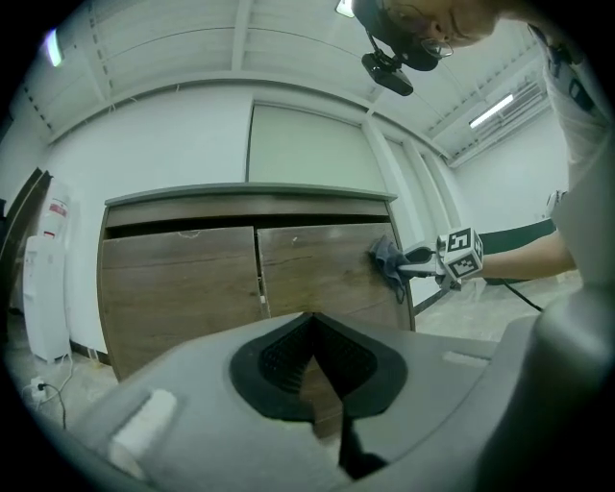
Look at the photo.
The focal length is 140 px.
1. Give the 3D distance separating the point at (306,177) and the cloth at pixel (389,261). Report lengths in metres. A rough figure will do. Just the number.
1.1
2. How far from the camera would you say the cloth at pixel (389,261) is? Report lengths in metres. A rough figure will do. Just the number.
0.3
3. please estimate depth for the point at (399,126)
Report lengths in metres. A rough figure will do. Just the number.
1.7
